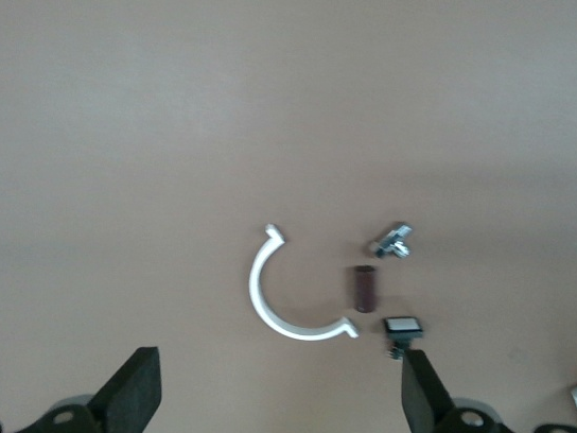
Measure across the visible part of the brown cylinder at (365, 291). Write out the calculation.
True size ≈ 6.5 cm
Edge pixels: (365, 265), (366, 312)
Size in the image = √((366 − 365)² + (312 − 265)²) = 47 px
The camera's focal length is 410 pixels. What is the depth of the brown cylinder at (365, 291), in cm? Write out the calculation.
Depth = focal length × true size ÷ size in the image = 410 × 6.5 ÷ 47 = 56.7 cm
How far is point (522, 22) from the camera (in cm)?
52.5
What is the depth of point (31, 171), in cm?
56.0
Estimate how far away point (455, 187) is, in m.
0.567
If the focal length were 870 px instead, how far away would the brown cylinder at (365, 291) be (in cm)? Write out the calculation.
Depth = focal length × true size ÷ size in the image = 870 × 6.5 ÷ 47 = 120.3 cm
